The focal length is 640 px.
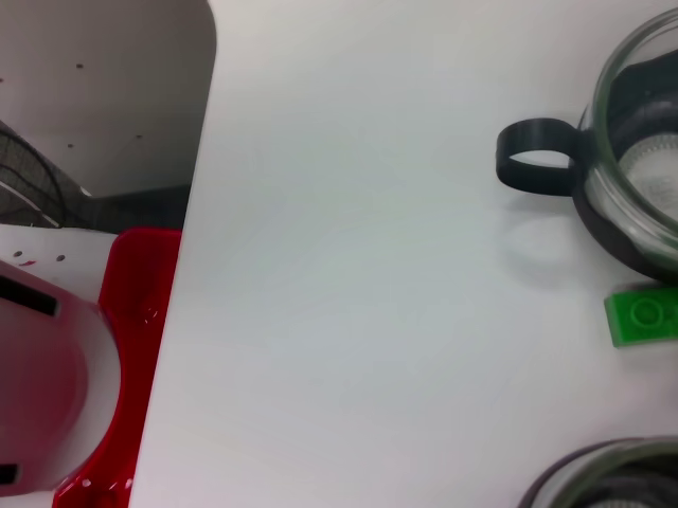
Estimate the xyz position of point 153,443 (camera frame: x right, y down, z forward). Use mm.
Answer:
(-64, 62, 214)

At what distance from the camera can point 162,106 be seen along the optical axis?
0.82m

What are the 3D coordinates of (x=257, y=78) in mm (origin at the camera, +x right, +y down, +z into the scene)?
(-34, -70, 250)

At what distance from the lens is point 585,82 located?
0.760ft

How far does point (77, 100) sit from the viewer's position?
0.81m

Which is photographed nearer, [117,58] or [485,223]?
[485,223]

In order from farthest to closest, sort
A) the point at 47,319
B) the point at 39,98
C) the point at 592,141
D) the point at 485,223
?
the point at 39,98 → the point at 47,319 → the point at 485,223 → the point at 592,141

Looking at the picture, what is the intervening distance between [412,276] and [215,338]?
0.233 ft

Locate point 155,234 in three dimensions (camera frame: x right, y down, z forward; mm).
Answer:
(-225, -28, 761)

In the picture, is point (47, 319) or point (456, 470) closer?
point (456, 470)

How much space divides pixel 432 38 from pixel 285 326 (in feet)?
0.40

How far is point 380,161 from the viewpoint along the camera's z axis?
9.19 inches

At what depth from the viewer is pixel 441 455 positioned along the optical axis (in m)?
0.20

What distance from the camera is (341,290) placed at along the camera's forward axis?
0.22 meters

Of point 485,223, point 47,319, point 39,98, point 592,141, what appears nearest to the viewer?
point 592,141

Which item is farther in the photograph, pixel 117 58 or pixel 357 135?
pixel 117 58

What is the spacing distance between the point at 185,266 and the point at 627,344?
15.0 centimetres

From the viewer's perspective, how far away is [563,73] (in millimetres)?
234

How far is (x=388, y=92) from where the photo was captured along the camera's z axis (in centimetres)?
24.1

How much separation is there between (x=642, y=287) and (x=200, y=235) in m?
0.15

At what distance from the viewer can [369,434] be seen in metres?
0.21

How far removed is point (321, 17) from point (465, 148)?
0.08 meters

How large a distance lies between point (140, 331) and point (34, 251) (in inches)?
8.43
